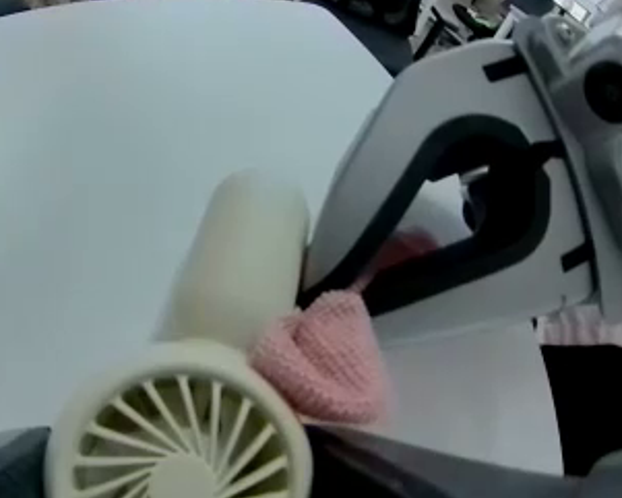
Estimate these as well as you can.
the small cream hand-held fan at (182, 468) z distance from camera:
5.5 cm.
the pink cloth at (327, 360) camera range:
9.1 cm.
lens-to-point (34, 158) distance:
11.6 cm.
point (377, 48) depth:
104.8 cm.
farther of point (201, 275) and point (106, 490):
Point (201, 275).
